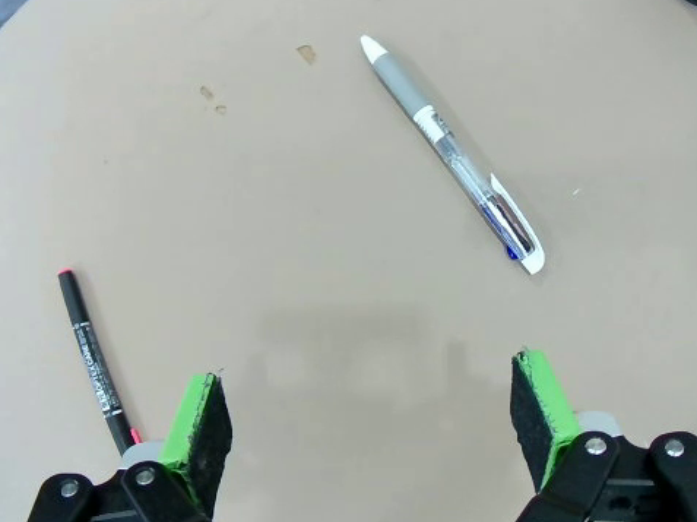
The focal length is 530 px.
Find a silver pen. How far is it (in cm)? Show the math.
Pixel: (455, 155)
Edges: (369, 36), (541, 268)
Size in pixels = √((541 - 369)² + (268 - 36)²) = 289 px
Physical size ≈ 14.1 cm
Distance = focal length × physical size / size in pixels = 530 × 14.1 / 289 = 25.9 cm
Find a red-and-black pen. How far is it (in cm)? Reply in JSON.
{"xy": [94, 363], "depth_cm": 26.1}
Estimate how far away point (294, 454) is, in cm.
24.6
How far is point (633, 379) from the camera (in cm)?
22.3
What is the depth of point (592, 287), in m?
0.232
